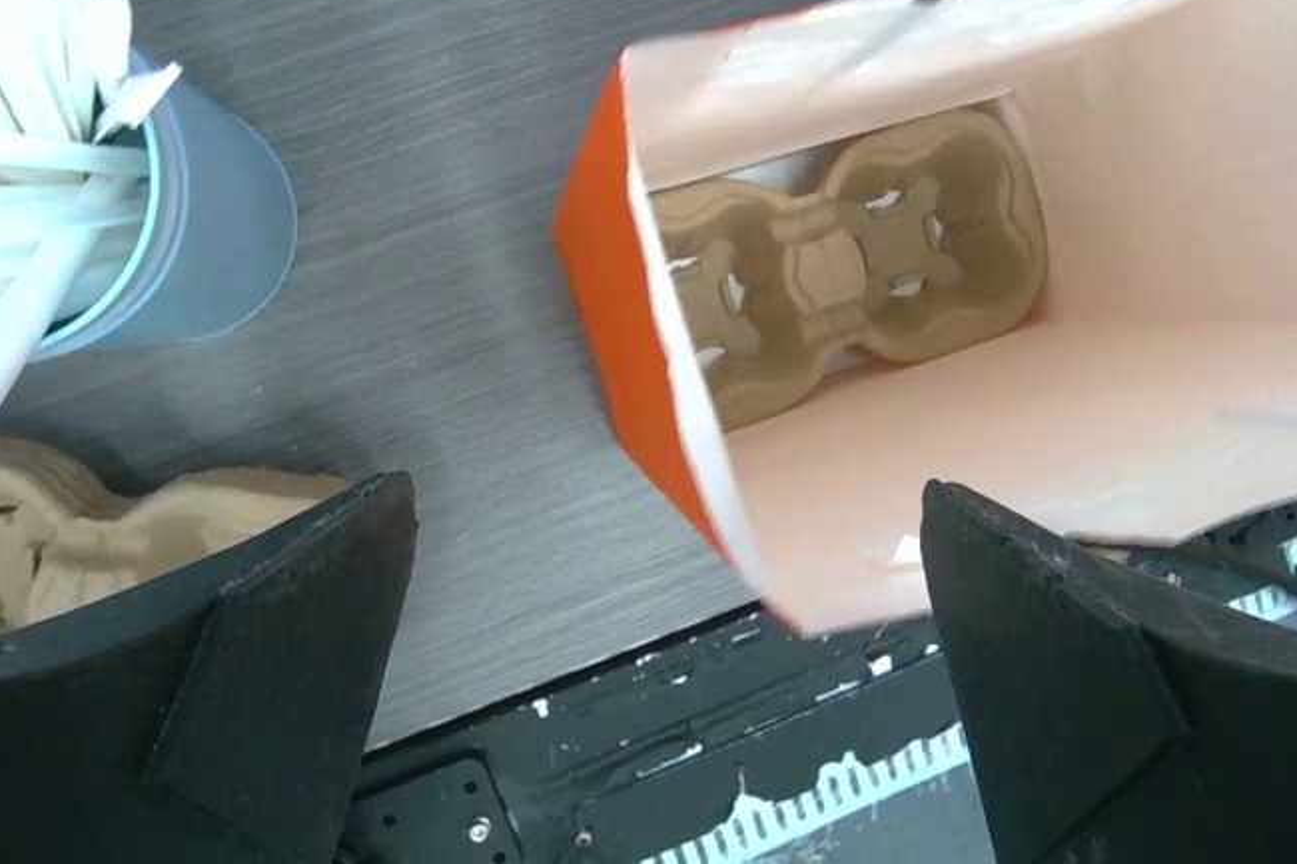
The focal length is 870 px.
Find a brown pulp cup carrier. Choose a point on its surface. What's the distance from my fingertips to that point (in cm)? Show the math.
Where the fingertips would meet: pixel (665, 494), depth ≈ 14.9 cm
Brown pulp cup carrier: pixel (888, 264), depth ≈ 42.8 cm
Forward = object depth - fingertip depth = 42.8 - 14.9 = 27.9 cm
Right of the fingertips ≈ 10.6 cm
Down from the fingertips ≈ -8.0 cm
Distance = √(forward² + right² + down²) = √(27.9² + 10.6² + (-8.0)²) = 30.9 cm
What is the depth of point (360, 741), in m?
0.124
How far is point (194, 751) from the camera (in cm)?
8.1
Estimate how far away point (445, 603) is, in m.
0.412
